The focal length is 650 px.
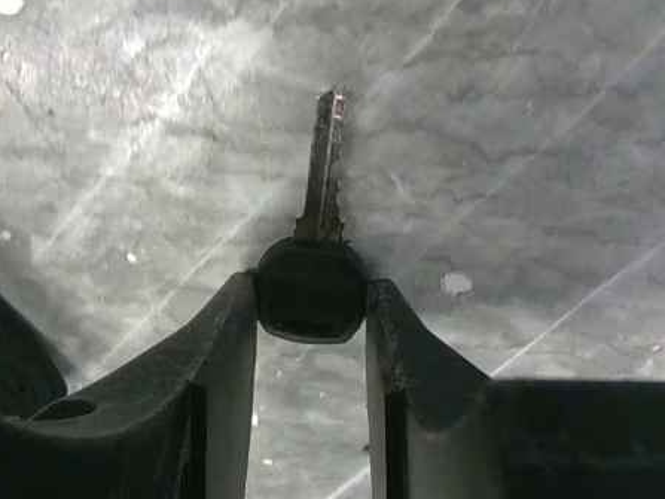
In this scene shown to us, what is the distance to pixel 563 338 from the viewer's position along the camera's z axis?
0.529 ft

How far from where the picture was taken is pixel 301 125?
131 mm

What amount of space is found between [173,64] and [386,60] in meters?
0.04

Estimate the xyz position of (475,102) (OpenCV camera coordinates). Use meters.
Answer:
(0.029, -0.030, 0.128)

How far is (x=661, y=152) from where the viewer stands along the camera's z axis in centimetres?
13.3

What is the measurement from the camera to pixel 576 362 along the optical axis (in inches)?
6.52

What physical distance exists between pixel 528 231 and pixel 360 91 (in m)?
0.05

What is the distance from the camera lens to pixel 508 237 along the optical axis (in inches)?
5.71

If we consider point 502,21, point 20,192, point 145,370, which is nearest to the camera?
point 145,370

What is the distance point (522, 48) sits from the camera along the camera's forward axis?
4.78 inches

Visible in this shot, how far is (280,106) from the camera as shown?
12.9 cm

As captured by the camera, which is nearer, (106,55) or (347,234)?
(106,55)

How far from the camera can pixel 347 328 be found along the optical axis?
0.493ft

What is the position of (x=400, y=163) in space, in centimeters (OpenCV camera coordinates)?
(1.4, -1.8, 13.5)

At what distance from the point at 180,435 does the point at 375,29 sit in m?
0.08

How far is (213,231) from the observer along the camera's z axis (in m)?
0.15

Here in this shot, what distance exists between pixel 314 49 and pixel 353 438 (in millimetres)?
109

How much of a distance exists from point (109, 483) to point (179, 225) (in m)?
0.10

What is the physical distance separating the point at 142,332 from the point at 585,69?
0.12 metres

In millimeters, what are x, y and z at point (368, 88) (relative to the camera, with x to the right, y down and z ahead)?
(7, -32, 127)

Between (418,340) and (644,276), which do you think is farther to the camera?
(644,276)

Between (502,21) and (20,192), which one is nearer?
(502,21)

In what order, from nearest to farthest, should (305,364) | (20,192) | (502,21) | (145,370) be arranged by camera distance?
(145,370) → (502,21) → (20,192) → (305,364)
